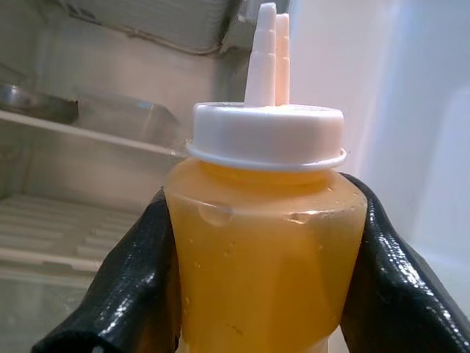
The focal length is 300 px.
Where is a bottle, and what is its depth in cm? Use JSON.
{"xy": [268, 222], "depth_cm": 5.5}
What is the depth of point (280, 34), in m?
0.064
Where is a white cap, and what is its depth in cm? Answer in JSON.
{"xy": [255, 134], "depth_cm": 5.7}
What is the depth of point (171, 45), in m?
0.585
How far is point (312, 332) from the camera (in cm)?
6.3
